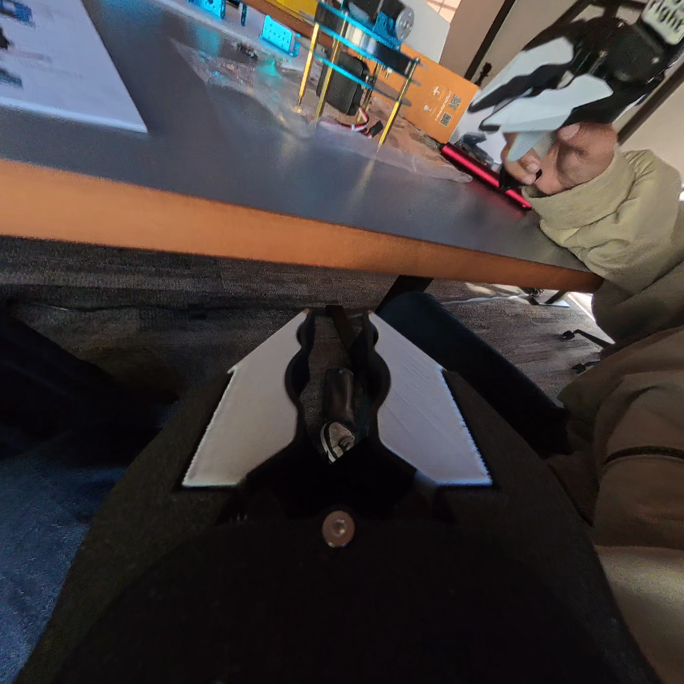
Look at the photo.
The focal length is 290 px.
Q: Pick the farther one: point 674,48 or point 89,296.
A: point 89,296
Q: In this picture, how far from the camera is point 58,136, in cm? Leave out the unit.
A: 11.6
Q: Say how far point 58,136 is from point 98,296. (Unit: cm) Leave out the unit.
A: 101.7
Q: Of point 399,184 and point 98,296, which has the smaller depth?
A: point 399,184
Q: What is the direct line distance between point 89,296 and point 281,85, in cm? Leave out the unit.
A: 91.9
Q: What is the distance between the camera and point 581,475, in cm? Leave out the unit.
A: 26.2
